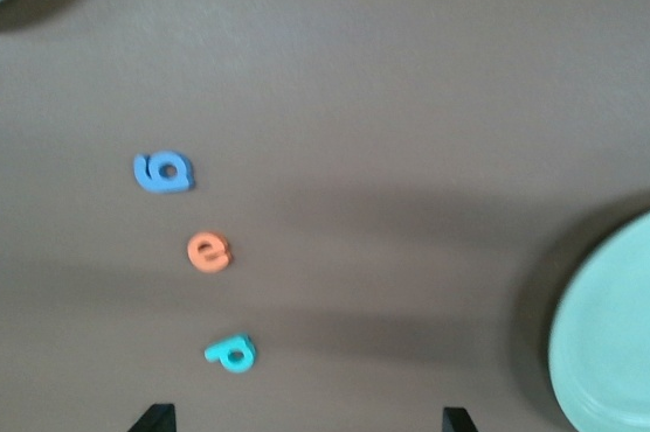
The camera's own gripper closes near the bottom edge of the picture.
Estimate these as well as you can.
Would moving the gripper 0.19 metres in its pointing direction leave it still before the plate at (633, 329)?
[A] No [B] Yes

A

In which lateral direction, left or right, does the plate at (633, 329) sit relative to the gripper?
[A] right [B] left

A

